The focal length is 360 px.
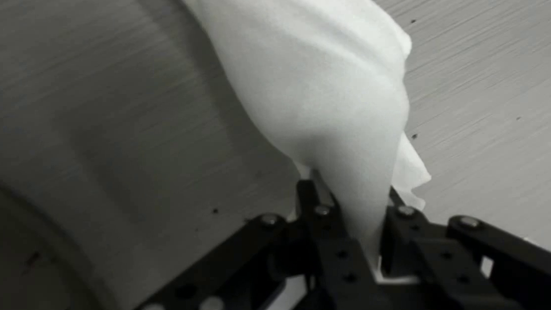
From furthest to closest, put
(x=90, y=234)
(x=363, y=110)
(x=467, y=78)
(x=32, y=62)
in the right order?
(x=467, y=78), (x=90, y=234), (x=32, y=62), (x=363, y=110)

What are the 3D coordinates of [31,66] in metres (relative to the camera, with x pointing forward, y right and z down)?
(0.188, -0.125, -0.046)

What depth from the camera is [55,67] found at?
0.190 meters

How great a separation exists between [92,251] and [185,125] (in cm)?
10.0

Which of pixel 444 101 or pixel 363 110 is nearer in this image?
pixel 363 110

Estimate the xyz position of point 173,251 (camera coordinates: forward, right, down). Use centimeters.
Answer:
(24.7, -6.9, 6.5)

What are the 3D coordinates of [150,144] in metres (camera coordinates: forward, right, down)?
(0.217, -0.074, -0.006)

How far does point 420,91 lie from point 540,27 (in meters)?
0.107

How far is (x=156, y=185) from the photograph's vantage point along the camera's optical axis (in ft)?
0.744

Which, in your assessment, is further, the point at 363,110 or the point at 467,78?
the point at 467,78

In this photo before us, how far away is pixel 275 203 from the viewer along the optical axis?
0.259 metres

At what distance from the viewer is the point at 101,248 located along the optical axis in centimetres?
23.1

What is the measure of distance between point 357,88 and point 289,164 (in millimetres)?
127

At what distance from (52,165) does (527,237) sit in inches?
16.06

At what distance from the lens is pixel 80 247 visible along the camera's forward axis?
22.7 cm

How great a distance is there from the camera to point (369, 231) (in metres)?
0.139

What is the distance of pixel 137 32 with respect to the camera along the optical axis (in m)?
0.195

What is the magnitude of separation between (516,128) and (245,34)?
0.274 meters

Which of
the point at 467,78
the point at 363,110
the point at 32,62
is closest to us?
the point at 363,110

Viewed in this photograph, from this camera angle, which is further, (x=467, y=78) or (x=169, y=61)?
(x=467, y=78)

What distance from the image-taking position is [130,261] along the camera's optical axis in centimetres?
24.0

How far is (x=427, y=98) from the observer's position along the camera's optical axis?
265mm

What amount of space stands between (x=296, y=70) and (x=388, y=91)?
3.5 cm
